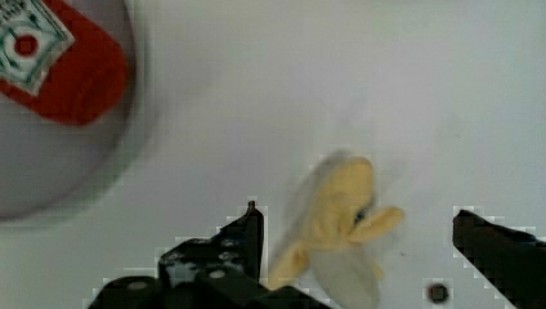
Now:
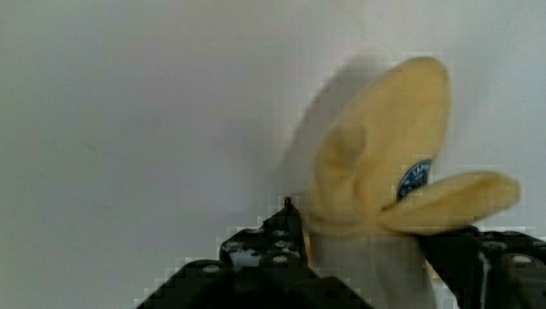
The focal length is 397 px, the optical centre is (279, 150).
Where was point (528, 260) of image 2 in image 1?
on the gripper
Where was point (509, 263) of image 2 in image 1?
on the gripper
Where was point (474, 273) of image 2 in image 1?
on the gripper
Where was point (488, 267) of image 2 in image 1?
on the gripper
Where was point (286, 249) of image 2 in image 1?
on the gripper
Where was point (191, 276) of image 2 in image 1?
on the gripper
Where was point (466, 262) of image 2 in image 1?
on the gripper
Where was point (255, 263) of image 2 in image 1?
on the gripper
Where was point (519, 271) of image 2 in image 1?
on the gripper
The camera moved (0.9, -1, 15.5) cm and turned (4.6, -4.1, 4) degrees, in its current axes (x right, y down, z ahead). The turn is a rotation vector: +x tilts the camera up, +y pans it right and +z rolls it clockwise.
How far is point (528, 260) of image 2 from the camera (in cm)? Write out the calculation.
In image 1: it moves with the camera, so can't triangulate
Estimated depth ≈ 11.1 cm
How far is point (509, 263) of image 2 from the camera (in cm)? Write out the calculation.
In image 1: it moves with the camera, so can't triangulate
Estimated depth ≈ 11.2 cm
